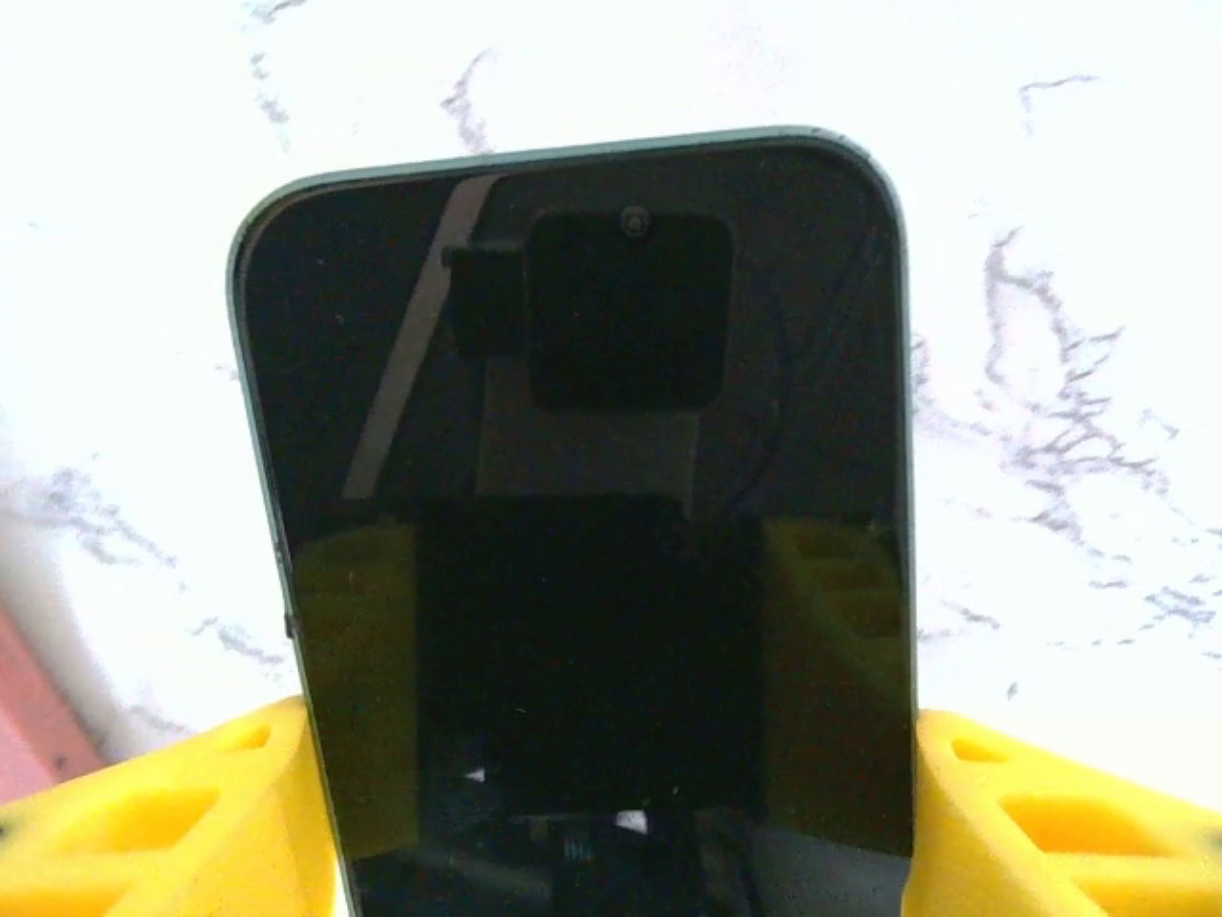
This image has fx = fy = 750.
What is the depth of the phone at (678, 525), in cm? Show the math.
Actual size ≈ 7.1 cm
Opposite edges: (275, 538), (908, 518)
Size in the image = √((908 - 275)² + (538 - 518)²) = 633 px
Distance = focal length × actual size / size in the image = 750 × 7.1 / 633 = 8.4 cm
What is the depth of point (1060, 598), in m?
0.15
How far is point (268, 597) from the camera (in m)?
0.14
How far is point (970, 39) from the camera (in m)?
0.13
